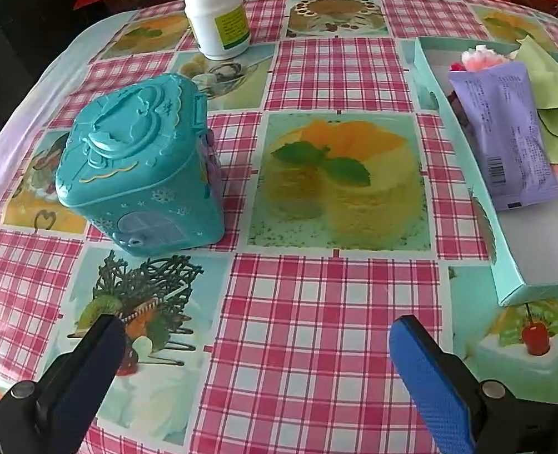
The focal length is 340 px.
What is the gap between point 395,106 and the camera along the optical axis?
9.99 inches

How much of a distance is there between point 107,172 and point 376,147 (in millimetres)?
178

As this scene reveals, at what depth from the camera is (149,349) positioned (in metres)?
0.180

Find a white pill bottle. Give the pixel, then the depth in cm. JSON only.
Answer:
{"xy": [215, 9], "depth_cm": 27.3}

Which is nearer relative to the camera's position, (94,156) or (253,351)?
(94,156)

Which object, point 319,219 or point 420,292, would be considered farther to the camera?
point 319,219

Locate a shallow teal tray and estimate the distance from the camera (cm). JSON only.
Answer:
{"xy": [507, 281], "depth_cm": 15.1}

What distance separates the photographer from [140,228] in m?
0.179

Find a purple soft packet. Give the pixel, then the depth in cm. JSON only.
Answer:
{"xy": [502, 131], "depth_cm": 18.2}

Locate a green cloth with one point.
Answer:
(557, 103)

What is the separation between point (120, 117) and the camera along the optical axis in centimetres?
15.8

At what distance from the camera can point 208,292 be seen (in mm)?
197

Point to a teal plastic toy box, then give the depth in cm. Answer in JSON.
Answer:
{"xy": [140, 164], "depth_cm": 14.1}

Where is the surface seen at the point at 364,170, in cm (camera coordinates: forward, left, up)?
(22.5, -5.9, 3.8)

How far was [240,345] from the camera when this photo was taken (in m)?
0.176

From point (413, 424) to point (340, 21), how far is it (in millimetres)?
386

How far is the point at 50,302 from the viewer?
20.6 cm

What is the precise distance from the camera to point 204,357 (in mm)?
174

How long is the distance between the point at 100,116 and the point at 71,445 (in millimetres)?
161

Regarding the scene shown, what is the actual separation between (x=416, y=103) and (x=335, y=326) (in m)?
0.191

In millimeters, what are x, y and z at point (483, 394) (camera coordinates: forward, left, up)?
(67, -52, -42)

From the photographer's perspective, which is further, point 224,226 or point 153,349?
point 224,226
